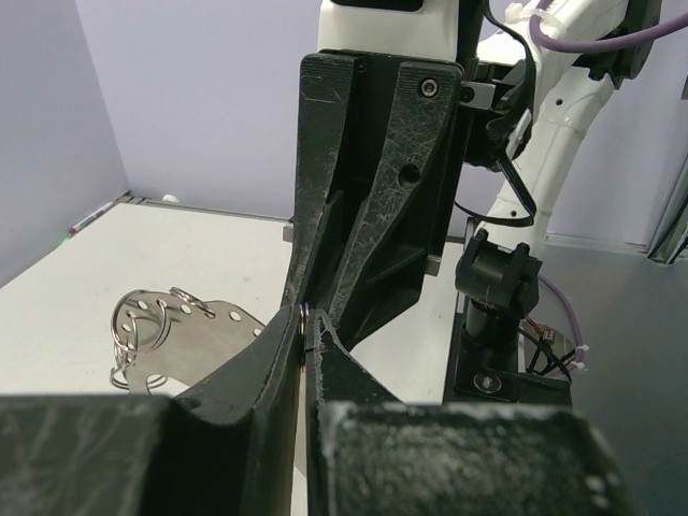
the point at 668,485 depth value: 17.5 in.
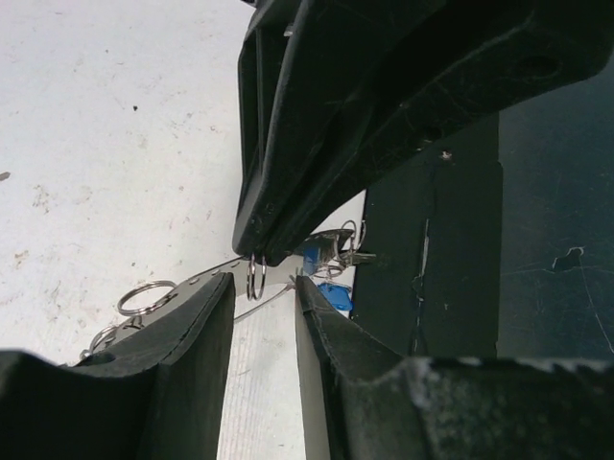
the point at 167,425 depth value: 2.4 in.
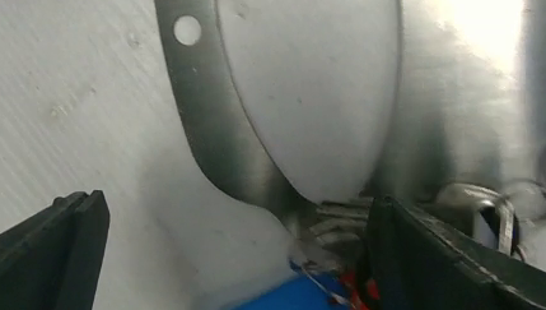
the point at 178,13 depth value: 6.4 in.
